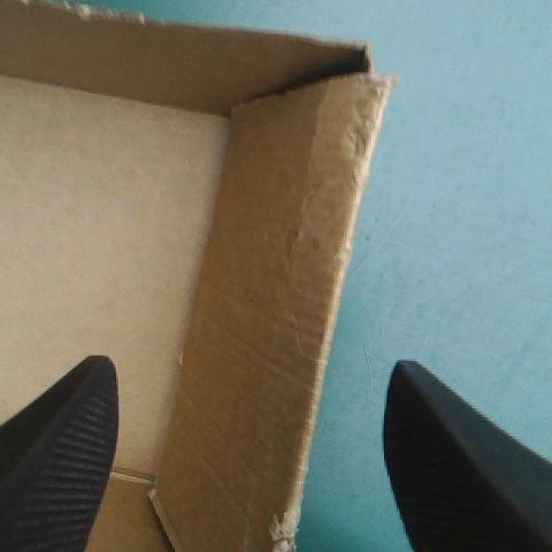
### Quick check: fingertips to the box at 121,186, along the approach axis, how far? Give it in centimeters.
Looks like 14.1 centimeters.

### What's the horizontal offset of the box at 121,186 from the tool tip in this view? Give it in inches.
From here, 2.2 inches left.

